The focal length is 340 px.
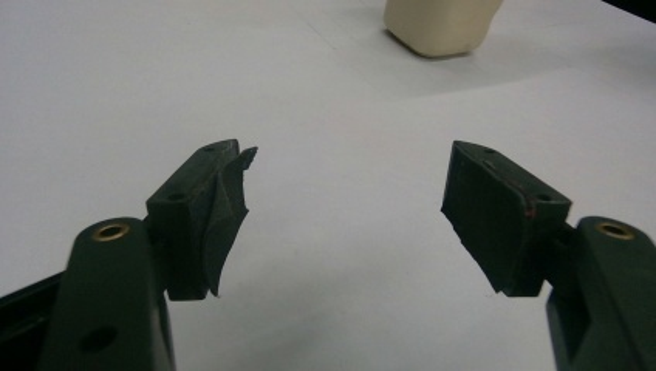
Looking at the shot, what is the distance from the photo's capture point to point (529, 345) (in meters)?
0.139

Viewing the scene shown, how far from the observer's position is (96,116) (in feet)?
0.652

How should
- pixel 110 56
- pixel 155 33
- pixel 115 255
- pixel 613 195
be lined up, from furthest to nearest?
1. pixel 155 33
2. pixel 110 56
3. pixel 613 195
4. pixel 115 255

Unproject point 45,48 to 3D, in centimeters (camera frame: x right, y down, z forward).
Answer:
(-20.4, -9.9, 24.0)

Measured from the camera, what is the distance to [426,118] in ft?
0.801

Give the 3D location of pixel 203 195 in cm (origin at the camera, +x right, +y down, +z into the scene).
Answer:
(-2.9, 0.2, 7.9)

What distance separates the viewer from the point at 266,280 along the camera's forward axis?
5.62 inches

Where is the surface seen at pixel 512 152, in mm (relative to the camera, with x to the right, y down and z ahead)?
(127, -23, 230)

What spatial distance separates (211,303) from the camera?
0.133 meters

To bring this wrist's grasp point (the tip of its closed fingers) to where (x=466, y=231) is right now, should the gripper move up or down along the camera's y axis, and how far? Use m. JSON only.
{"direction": "down", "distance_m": 0.018}

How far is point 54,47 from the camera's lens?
0.799ft

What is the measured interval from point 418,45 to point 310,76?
110 millimetres

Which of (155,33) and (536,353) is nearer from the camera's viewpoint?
(536,353)

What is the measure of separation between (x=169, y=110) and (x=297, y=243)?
12.6 centimetres

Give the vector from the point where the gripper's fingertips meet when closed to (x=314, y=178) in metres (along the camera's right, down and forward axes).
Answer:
(-0.012, 0.001, 0.080)

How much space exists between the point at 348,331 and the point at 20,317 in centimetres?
10.2

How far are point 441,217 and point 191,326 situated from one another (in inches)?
5.14

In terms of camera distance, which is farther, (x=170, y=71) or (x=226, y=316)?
(x=170, y=71)

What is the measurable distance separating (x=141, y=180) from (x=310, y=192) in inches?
3.40

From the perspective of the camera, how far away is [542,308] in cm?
15.1

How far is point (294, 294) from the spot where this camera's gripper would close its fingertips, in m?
0.063

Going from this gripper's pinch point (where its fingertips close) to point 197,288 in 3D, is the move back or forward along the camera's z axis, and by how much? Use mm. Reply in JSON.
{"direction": "back", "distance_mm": 28}

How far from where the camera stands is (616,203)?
20.8cm

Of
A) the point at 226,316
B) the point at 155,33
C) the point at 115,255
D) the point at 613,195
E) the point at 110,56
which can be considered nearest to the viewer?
the point at 115,255

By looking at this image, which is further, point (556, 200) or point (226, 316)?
point (226, 316)

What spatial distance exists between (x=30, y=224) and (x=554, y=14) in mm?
600

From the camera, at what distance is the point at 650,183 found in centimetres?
22.7
